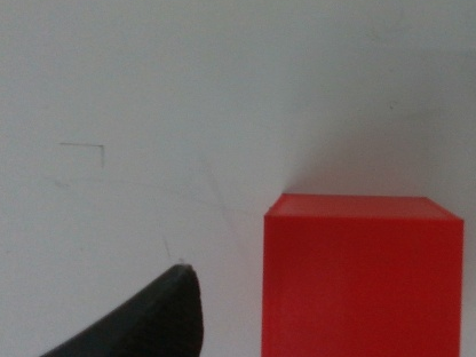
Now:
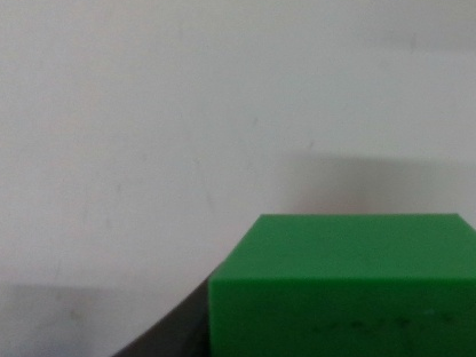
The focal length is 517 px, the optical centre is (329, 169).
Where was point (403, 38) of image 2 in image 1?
[78, 143]
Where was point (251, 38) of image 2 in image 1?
out of view
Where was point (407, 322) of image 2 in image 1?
moved
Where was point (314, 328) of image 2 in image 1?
moved
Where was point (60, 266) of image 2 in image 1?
out of view
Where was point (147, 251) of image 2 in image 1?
out of view
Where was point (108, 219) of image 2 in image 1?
out of view
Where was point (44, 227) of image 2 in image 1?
out of view
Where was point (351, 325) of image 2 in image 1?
moved
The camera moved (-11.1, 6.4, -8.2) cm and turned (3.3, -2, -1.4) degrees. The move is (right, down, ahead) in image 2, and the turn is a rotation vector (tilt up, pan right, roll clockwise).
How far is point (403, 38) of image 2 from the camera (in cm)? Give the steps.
In image 1: (78, 143)
Lens distortion: small
With the camera's turn undone = (78, 143) rotated by (-3.3, 2, 1.4) degrees = (101, 167)
Parallax in x = 101 − 403 = -302 px
Pixels from centre = 101 − 329 = -228 px
Depth = (focal length × move right − pixels from centre × move ahead) ÷ parallax = (517 × (-11.1) − (-228) × (-8.2)) ÷ (-302) = (-5738.7 − 1869.6) ÷ (-302) = -7608.3 ÷ (-302) = 25.2 cm
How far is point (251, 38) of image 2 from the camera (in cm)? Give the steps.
In image 1: out of view, so can't triangulate
Depth by eye ≈ 25.4 cm
